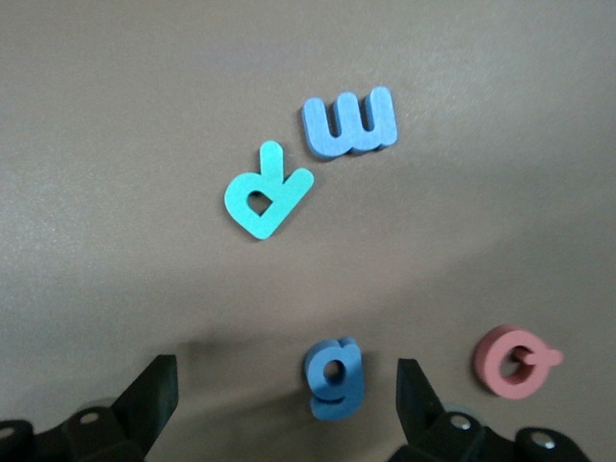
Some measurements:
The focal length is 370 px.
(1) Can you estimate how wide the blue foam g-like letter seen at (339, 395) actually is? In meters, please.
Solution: Around 0.023 m.
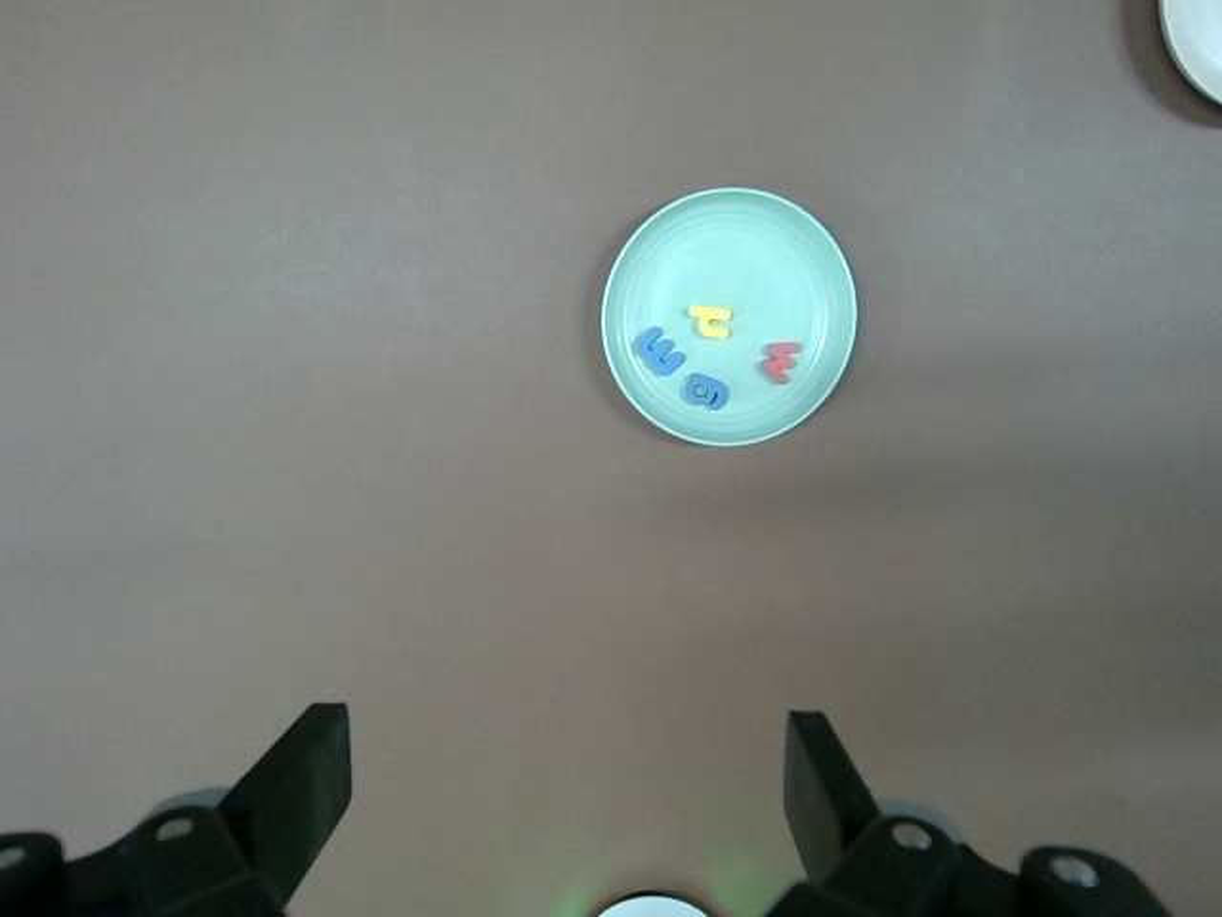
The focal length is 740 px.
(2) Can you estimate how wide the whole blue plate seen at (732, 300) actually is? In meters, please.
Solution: Around 0.199 m.
